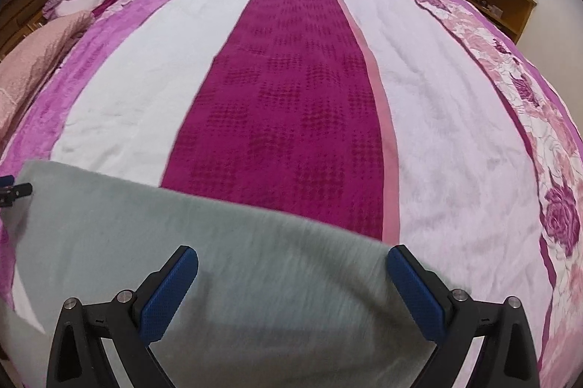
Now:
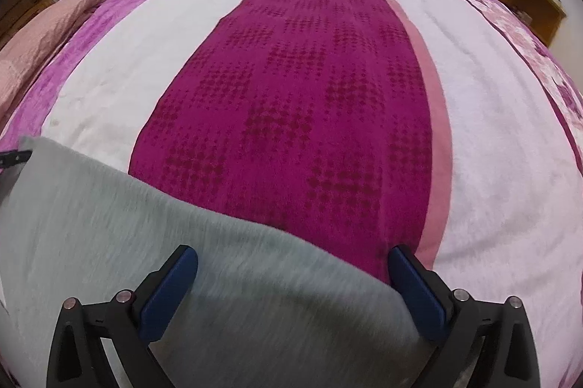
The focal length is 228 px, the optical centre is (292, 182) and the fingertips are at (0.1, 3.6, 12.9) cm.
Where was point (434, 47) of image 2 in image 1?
[386, 72]
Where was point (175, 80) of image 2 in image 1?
[188, 115]
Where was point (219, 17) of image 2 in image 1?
[213, 56]
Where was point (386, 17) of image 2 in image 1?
[349, 48]
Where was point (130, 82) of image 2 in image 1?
[147, 116]
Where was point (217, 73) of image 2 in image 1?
[221, 109]
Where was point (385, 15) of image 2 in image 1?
[348, 44]
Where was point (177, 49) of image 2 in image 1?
[182, 87]
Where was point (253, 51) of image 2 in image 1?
[246, 90]
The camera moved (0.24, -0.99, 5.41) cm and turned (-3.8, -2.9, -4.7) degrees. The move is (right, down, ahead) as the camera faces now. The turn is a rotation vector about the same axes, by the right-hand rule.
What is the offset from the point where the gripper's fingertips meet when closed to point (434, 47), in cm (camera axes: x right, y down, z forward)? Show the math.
In image 1: (386, 72)
Lens distortion: too large to triangulate
Estimated depth ≈ 14.1 cm
Right of the camera ≈ 12.0 cm
Down from the camera ≈ -11.4 cm
Offset = (right, down, depth) - fingertips = (12.0, -11.4, 14.1) - (0.1, 3.6, 12.9) = (11.9, -15.0, 1.2) cm
Would the fingertips close on that exact spot? no
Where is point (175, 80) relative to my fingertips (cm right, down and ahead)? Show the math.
In image 1: (188, 115)
Lens distortion: too large to triangulate
Estimated depth ≈ 14.0 cm
Right of the camera ≈ -8.6 cm
Down from the camera ≈ -7.5 cm
Offset = (right, down, depth) - fingertips = (-8.6, -7.5, 14.0) - (0.1, 3.6, 12.9) = (-8.7, -11.1, 1.1) cm
Would the fingertips close on that exact spot? no
